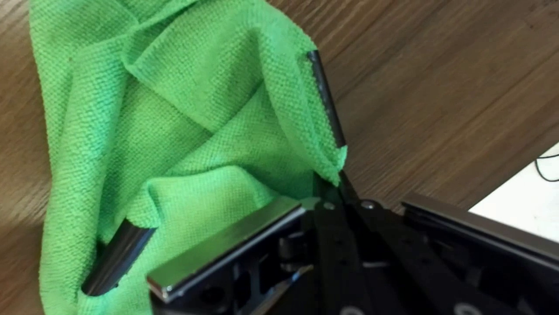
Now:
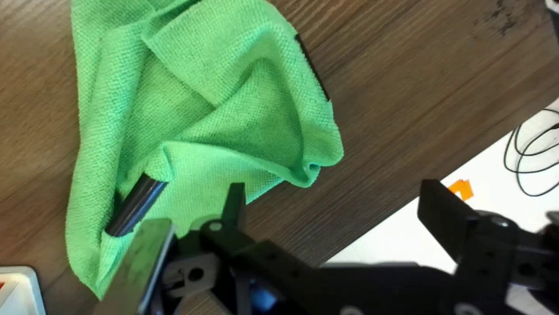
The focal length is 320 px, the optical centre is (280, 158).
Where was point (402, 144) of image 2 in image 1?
[445, 157]
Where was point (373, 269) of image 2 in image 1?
on the gripper
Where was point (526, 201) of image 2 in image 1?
[547, 190]
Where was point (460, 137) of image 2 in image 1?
[512, 144]
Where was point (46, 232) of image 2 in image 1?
[34, 290]
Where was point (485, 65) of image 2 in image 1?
[543, 58]
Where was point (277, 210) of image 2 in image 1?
hidden
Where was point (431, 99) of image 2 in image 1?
[479, 103]
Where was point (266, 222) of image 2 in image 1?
hidden
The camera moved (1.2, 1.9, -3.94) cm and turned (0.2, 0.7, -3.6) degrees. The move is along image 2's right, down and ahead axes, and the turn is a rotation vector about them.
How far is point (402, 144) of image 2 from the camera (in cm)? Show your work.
Match in image 1: (445, 157)
Lens distortion: small
Without the rotation = (445, 157) rotated by (-0.2, -0.7, 3.6) degrees = (440, 168)
Disparity in x = 440 - 402 = 38 px
Pixels from centre = 440 - 280 = 160 px
Depth = (focal length * move right - pixels from centre * move ahead) / disparity = (320 * 1.2 - 160 * (-3.94)) / 38 = (384 - (-630.4)) / 38 = 1014.4 / 38 = 26.7 cm
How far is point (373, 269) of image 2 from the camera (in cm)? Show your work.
Match in image 1: it moves with the camera, so can't triangulate
Depth by eye ≈ 9.7 cm
